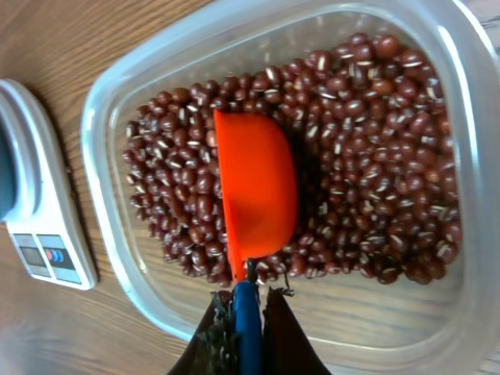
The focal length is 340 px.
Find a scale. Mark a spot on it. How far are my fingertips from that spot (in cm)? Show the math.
Where the fingertips would meet: pixel (260, 310), depth ≈ 9.5 cm
Scale: pixel (42, 222), depth ≈ 34.0 cm
Ahead = object depth − fingertip depth = 34.0 − 9.5 = 24.5 cm
Right of the fingertips ≈ -22.1 cm
Down from the fingertips ≈ 0.2 cm
Straight-line distance = √(ahead² + right² + down²) = √(24.5² + (-22.1)² + 0.2²) = 33.0 cm
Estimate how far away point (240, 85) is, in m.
0.134
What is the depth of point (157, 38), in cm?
11.2
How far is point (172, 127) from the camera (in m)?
0.142
